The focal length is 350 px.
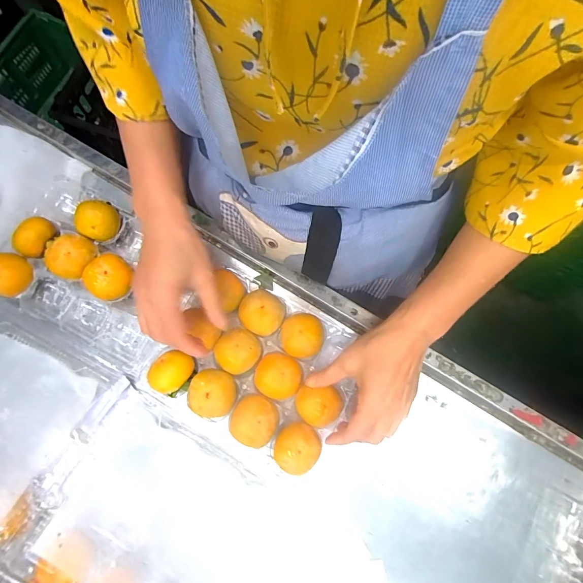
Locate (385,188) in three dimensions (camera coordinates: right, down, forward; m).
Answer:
(0.067, -0.074, 0.250)

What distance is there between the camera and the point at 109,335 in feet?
1.369

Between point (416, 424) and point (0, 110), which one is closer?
point (416, 424)

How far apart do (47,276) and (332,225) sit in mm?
347

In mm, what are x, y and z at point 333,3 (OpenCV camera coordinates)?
(18, -125, 153)

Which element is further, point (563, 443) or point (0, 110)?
point (0, 110)

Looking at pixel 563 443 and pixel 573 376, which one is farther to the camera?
pixel 573 376

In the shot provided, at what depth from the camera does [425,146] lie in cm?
20.8

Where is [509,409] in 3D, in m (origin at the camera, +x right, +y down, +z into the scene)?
(0.243, 0.132, 0.390)

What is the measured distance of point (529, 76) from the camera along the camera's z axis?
0.163m

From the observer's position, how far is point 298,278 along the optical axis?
0.423 metres

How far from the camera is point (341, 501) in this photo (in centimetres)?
39.1

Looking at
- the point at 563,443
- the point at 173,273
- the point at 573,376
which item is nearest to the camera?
the point at 173,273

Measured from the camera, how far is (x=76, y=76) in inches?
31.13

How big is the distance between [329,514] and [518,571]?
211 mm

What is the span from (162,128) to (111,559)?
1.315ft

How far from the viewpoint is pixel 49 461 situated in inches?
13.77

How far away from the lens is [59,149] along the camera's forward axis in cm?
45.6

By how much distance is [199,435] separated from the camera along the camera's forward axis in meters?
0.406

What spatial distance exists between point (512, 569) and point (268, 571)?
26.3cm

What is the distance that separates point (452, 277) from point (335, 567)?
1.073 ft

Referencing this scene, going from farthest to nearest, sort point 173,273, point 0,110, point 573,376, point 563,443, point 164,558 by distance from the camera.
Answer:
point 573,376 → point 0,110 → point 563,443 → point 164,558 → point 173,273

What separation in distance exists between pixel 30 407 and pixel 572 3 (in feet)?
1.686
